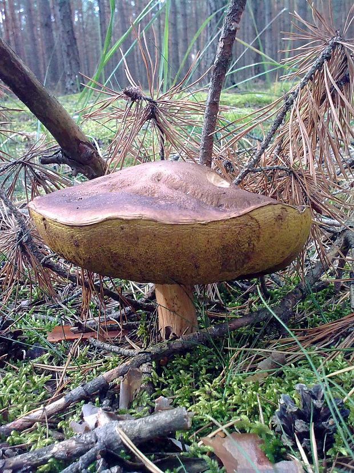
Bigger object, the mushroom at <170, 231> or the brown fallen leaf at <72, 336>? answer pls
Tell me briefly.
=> The mushroom is bigger.
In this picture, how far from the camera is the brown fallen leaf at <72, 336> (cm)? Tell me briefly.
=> It's 31.0 cm away.
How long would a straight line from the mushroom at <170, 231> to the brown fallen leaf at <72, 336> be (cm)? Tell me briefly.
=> ~13.9 cm
